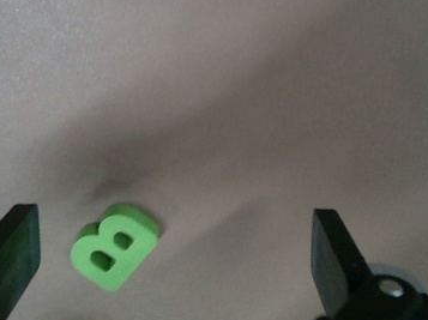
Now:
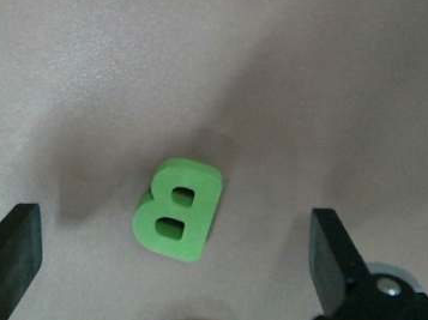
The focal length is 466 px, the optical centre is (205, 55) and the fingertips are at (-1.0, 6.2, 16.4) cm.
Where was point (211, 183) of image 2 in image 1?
[149, 238]
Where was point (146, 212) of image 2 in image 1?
[87, 242]
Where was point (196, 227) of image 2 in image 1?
[123, 266]
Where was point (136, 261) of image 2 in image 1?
[63, 277]
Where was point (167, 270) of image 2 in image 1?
[86, 290]
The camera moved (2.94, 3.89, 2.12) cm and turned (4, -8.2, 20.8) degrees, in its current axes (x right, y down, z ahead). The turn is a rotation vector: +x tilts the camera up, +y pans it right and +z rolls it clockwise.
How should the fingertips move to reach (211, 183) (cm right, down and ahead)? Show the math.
Same point in image 1: (149, 238)
Lens distortion: small
Without the rotation = (149, 238) rotated by (-4, 8.2, -20.8) degrees = (291, 273)
Shift in y = 273 - 183 = 90 px
Pixels from centre = 273 - 55 = 218 px
Depth = (focal length * move down - pixels from centre * move ahead) / shift = (466 * 3.89 - 218 * 2.12) / 90 = (1812.74 - 462.16) / 90 = 1350.58 / 90 = 15.0 cm
Right of the camera = (x - centre x) * depth / focal length = (211 - 205) * 15.0 / 466 = 0.2 cm
Down from the camera = (y - centre y) * depth / focal length = (183 - 55) * 15.0 / 466 = 4.1 cm
From the fingertips = (right, down, depth) - fingertips = (0.2, 4.1, 15.0) - (-1.0, 6.2, 16.4) = (1.2, -2.1, -1.4) cm
Between the fingers? no
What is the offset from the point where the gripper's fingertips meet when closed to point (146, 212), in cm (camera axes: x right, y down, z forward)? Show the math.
Same point in image 1: (87, 242)
Lens distortion: small
Without the rotation = (87, 242) rotated by (-4, 8.2, -20.8) degrees = (232, 296)
Shift in x = 232 - 146 = 86 px
Pixels from centre = 232 - 205 = 27 px
Depth = (focal length * move right - pixels from centre * move ahead) / shift = (466 * 2.94 - 27 * 2.12) / 86 = (1370.04 - 57.24) / 86 = 1312.8 / 86 = 15.3 cm
Right of the camera = (x - centre x) * depth / focal length = (146 - 205) * 15.3 / 466 = -1.9 cm
Down from the camera = (y - centre y) * depth / focal length = (212 - 55) * 15.3 / 466 = 5.2 cm
From the fingertips = (right, down, depth) - fingertips = (-1.9, 5.2, 15.3) - (-1.0, 6.2, 16.4) = (-0.9, -1.0, -1.1) cm
Between the fingers? maybe
